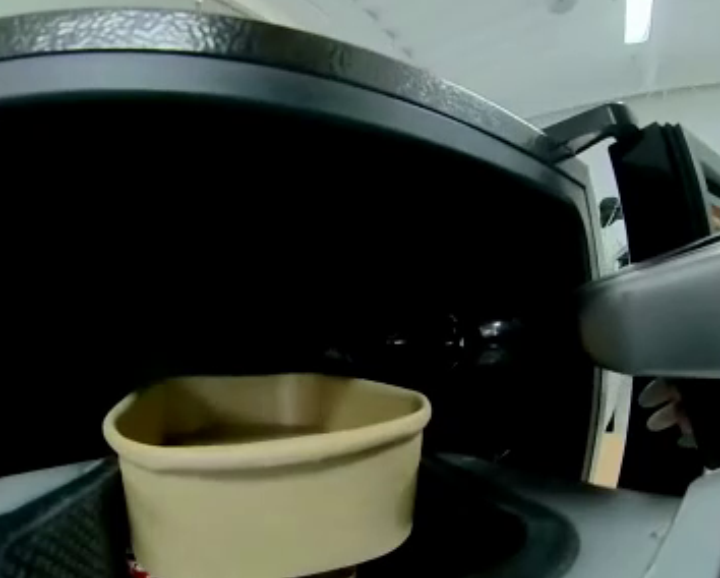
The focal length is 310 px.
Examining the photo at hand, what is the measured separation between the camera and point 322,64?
0.275ft

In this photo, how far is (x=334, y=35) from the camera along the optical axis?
159.9 centimetres

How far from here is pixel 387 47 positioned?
1953mm

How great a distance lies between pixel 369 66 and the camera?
0.306 feet

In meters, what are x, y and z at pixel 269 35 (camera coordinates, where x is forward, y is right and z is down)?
(0.075, -0.022, -0.076)

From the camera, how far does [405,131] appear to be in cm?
9.8

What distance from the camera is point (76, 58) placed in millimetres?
48

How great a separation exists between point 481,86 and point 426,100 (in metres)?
3.242

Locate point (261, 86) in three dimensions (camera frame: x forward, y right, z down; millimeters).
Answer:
(73, -24, -56)

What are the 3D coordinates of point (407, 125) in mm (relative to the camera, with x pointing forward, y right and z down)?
(99, 18, -54)

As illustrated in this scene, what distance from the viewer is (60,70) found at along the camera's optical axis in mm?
46

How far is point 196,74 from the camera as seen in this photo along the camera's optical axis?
0.064 m

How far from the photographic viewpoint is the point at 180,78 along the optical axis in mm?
62
